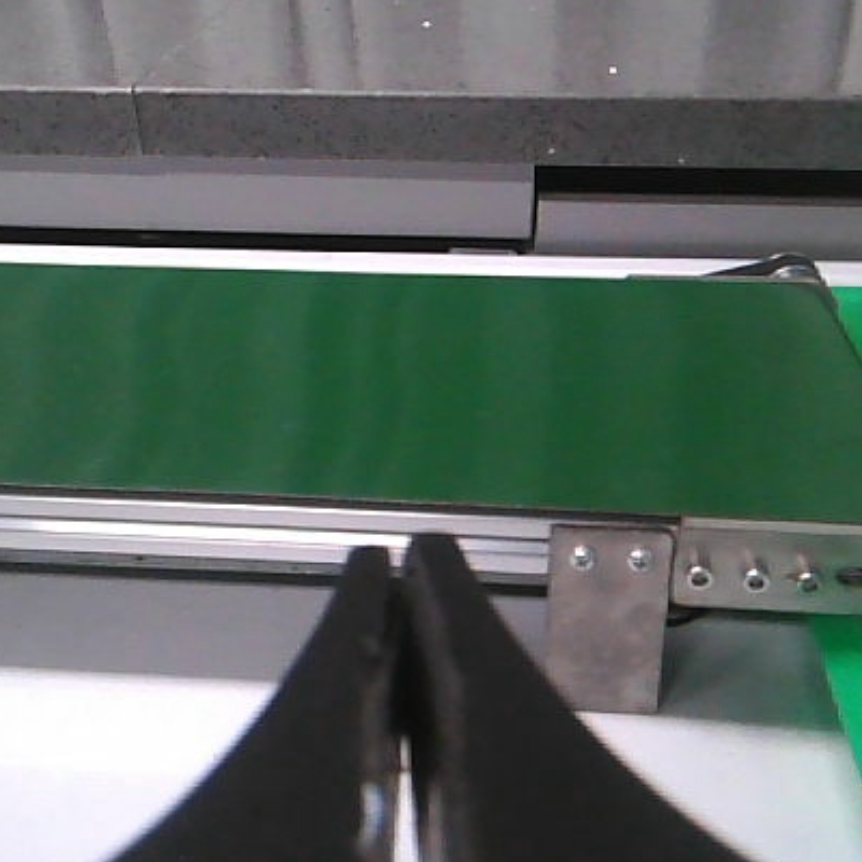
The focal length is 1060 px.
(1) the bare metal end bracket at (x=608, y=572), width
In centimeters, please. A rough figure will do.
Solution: Roughly 3 centimeters.
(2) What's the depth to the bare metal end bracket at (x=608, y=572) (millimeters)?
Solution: Roughly 300 millimeters.
